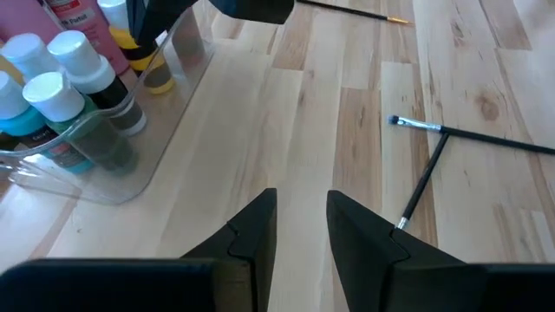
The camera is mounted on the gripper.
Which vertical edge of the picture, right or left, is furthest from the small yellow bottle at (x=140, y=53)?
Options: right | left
right
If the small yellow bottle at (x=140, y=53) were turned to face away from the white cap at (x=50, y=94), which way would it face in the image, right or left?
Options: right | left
right
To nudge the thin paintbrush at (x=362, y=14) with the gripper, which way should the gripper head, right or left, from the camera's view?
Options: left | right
right
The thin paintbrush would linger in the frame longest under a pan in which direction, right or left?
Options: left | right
right
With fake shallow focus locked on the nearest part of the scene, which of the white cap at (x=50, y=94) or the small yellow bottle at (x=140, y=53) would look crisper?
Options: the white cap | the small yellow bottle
the white cap
